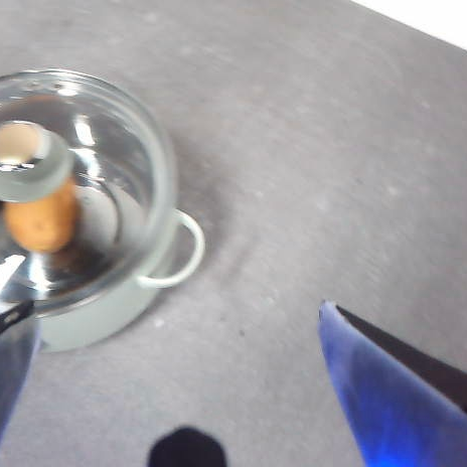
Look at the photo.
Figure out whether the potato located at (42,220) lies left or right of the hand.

Left.

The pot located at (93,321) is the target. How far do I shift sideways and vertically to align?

72 mm to the left; 140 mm down.

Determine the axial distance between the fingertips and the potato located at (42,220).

265 mm.

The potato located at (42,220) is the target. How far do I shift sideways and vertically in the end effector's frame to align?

122 mm to the left; 72 mm down.

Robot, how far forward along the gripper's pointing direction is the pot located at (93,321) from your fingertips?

209 mm.

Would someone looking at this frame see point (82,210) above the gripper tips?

Yes.

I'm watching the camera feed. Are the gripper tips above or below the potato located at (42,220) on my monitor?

Below.

